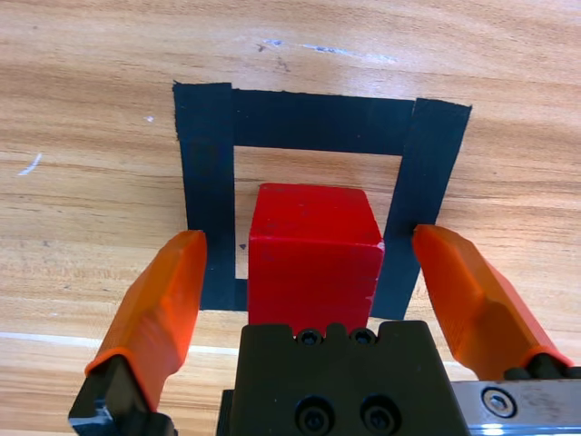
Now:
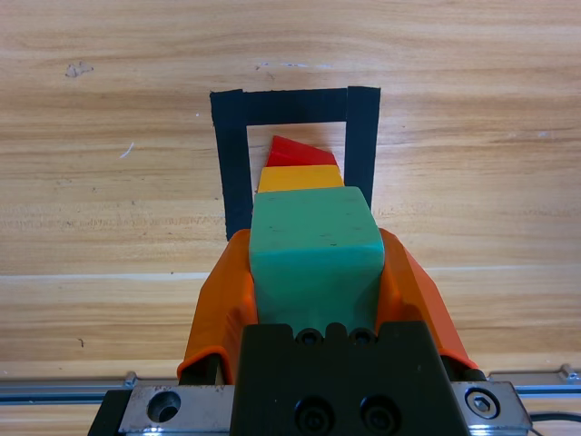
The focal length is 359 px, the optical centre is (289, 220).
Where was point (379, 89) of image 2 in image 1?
[468, 108]
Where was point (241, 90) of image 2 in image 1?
[228, 84]
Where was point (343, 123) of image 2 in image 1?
[397, 159]
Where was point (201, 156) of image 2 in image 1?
[155, 186]
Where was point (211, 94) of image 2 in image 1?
[176, 85]
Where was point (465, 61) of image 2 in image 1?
out of view
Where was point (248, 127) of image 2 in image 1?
[236, 148]
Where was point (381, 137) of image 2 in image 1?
[455, 186]
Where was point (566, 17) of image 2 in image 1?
out of view
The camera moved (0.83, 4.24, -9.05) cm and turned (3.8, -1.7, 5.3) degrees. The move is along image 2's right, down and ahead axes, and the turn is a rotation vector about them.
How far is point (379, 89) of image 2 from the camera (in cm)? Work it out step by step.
In image 1: (468, 108)
Lens distortion: small
With the camera's turn undone = (468, 108) rotated by (-3.8, 1.7, -5.3) degrees = (468, 116)
Disparity in x = 468 - 379 = 89 px
Pixels from centre = 468 - 289 = 179 px
Depth = (focal length × move right - pixels from centre × move ahead) / disparity = (359 × 0.83 - 179 × (-9.05)) / 89 = (297.97 - (-1619.95)) / 89 = 1917.92 / 89 = 21.5 cm
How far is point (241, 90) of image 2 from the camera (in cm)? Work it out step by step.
In image 1: (228, 84)
Lens distortion: small
With the camera's turn undone = (228, 84) rotated by (-3.8, 1.7, -5.3) degrees = (229, 117)
Disparity in y = 117 - 90 = 27 px
Pixels from centre = 117 - 220 = -103 px
Depth = (focal length × move down - pixels from centre × move ahead) / disparity = (359 × 4.24 - (-103) × (-9.05)) / 27 = (1522.16 - 932.15) / 27 = 590.01 / 27 = 21.9 cm
